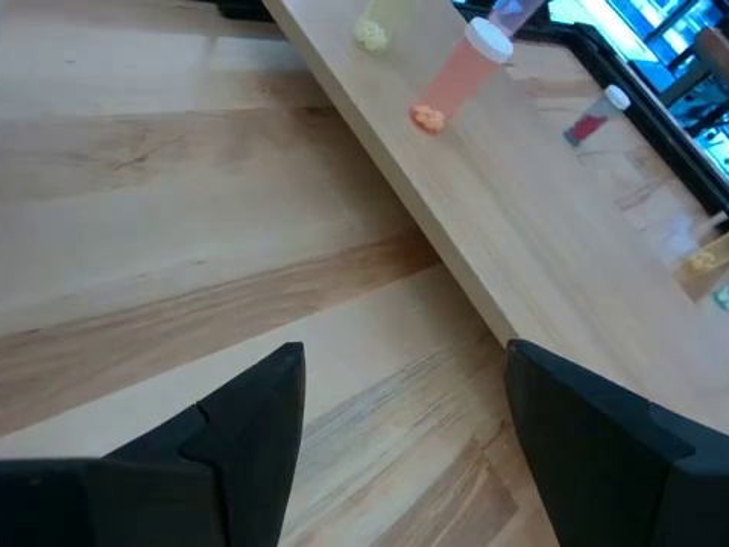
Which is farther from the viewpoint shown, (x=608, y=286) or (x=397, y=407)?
(x=608, y=286)

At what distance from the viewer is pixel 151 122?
25.2 cm

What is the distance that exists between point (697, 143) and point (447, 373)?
0.642 m

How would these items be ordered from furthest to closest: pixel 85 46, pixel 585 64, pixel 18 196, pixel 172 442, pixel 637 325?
pixel 585 64 > pixel 637 325 > pixel 85 46 > pixel 18 196 > pixel 172 442

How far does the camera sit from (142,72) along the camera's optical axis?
0.875 feet

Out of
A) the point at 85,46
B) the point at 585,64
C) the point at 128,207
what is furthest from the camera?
the point at 585,64

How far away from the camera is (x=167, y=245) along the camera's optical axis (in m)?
0.221

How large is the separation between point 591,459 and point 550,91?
569 millimetres

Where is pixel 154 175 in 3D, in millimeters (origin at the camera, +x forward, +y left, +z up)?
(236, 102, 47)

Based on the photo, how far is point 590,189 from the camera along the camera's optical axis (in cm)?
36.4

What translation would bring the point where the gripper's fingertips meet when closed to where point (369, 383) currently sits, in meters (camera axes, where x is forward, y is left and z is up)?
(0.127, 0.007, -0.033)

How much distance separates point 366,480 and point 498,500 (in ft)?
0.243

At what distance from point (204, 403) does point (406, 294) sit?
0.213m

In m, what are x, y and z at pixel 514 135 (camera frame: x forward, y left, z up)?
(0.347, -0.105, 0.096)

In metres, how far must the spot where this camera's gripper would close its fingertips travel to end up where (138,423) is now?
0.120

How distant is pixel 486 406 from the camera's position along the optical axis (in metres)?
0.266

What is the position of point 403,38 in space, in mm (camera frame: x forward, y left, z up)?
(340, -27, 162)

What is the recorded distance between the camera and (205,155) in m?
0.259

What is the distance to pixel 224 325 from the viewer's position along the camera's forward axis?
215mm

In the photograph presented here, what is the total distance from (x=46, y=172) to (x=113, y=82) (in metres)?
0.071

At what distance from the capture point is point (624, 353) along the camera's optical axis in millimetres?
277

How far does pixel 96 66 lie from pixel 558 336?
277 mm

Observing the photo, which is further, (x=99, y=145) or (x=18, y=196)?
(x=99, y=145)

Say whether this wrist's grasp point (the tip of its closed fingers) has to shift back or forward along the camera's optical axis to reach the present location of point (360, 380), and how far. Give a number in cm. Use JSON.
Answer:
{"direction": "forward", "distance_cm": 12.6}

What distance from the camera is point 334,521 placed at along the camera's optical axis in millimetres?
194

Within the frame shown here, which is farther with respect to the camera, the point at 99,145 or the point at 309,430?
the point at 99,145

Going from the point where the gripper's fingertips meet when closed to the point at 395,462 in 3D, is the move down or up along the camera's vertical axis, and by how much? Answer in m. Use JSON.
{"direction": "down", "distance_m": 0.066}
